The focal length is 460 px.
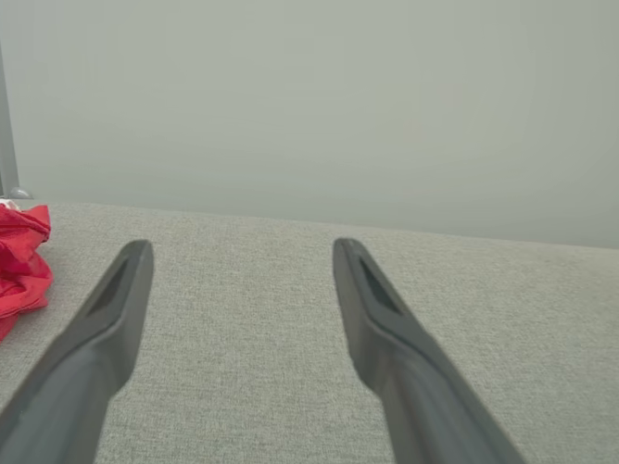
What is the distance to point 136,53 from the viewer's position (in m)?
0.582

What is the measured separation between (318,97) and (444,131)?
18.9 centimetres

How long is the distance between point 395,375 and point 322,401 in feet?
0.677

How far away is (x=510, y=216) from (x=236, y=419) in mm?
643

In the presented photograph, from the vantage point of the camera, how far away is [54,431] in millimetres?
58

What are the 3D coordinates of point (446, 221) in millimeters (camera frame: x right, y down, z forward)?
(211, -17, 762)

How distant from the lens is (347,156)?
2.264 ft

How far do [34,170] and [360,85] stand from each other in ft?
1.689

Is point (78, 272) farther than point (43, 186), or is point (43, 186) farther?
point (43, 186)

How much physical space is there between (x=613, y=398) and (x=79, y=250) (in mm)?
395

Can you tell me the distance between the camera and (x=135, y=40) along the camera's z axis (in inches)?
22.57

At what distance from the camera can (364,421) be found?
0.263 meters

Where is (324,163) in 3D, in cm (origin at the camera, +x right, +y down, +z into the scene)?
(2.2, -10.4, 69.2)

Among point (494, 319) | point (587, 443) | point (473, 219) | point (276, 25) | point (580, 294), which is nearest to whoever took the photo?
point (587, 443)

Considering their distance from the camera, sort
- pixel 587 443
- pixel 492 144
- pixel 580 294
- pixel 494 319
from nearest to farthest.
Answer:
pixel 587 443 < pixel 494 319 < pixel 580 294 < pixel 492 144

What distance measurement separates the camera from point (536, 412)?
0.974ft

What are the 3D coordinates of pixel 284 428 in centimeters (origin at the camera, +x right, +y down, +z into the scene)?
(-1.4, 10.7, 24.8)

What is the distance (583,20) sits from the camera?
63.1 cm

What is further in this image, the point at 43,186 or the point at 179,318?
the point at 43,186

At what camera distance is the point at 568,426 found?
0.293 metres

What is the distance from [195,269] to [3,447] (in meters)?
0.308

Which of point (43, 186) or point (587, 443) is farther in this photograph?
point (43, 186)

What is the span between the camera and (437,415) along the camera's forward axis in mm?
68
